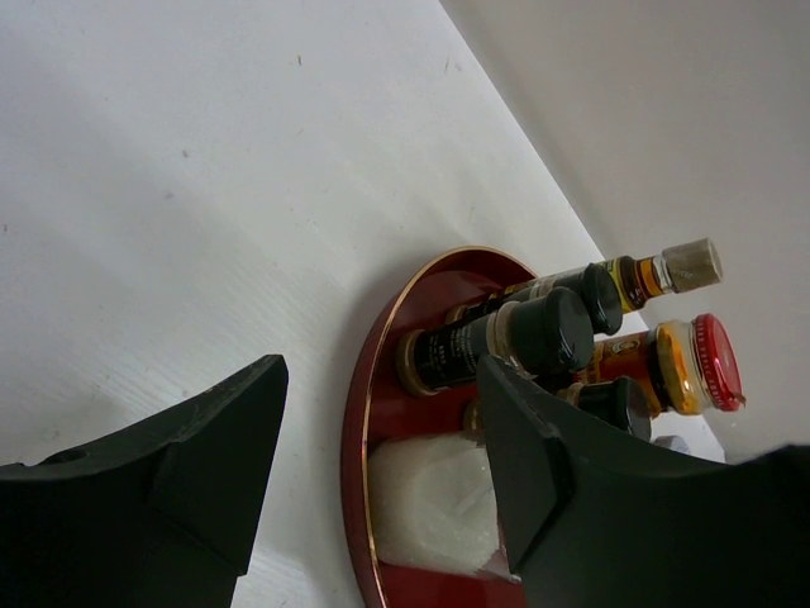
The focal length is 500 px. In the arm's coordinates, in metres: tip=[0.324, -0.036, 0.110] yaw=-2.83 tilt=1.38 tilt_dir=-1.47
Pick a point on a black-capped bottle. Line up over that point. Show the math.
Black-capped bottle: pixel (541, 335)
Where the gripper would land: (218, 411)
Error right in the picture: about 0.099 m
Error up in the picture: about 0.035 m
Picture right, in the arm's axes = (cos(yaw), sin(yaw)) = (cos(-2.83), sin(-2.83)) = (-0.952, -0.307)
Picture up, in the arm's axes = (-sin(yaw), cos(yaw)) = (0.307, -0.952)
Move = error right * picture right + error up * picture up = 0.099 * (-0.952, -0.307) + 0.035 * (0.307, -0.952) = (-0.084, -0.064) m
New position = tip + move = (0.324, -0.036) + (-0.084, -0.064) = (0.240, -0.100) m
Distance to move = sqrt((-0.084)^2 + (-0.064)^2) = 0.106 m
Already lined up (within 0.02 m)? 0.106 >= 0.02, so no
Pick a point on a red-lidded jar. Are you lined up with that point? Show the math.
Red-lidded jar: pixel (681, 361)
Where the gripper would land: (218, 411)
Error right in the picture: about 0.242 m
Error up in the picture: about 0.050 m
Picture right, in the arm's axes = (cos(yaw), sin(yaw)) = (cos(-2.83), sin(-2.83)) = (-0.952, -0.307)
Picture up, in the arm's axes = (-sin(yaw), cos(yaw)) = (0.307, -0.952)
Move = error right * picture right + error up * picture up = 0.242 * (-0.952, -0.307) + 0.050 * (0.307, -0.952) = (-0.215, -0.122) m
New position = tip + move = (0.324, -0.036) + (-0.215, -0.122) = (0.109, -0.158) m
Distance to move = sqrt((-0.215)^2 + (-0.122)^2) = 0.247 m
Lined up (within 0.02 m)? 0.247 >= 0.02, so no
